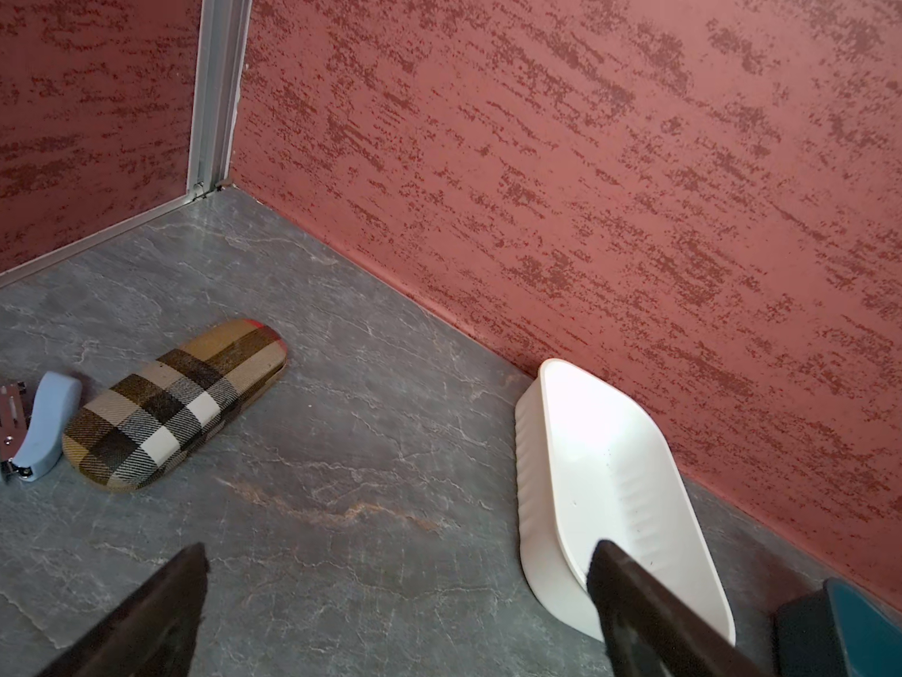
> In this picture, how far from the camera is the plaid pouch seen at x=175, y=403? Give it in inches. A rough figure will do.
10
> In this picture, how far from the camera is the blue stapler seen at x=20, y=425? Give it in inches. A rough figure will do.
9
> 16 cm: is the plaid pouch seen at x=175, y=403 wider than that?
No
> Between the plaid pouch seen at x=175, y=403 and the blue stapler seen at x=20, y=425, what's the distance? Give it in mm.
77
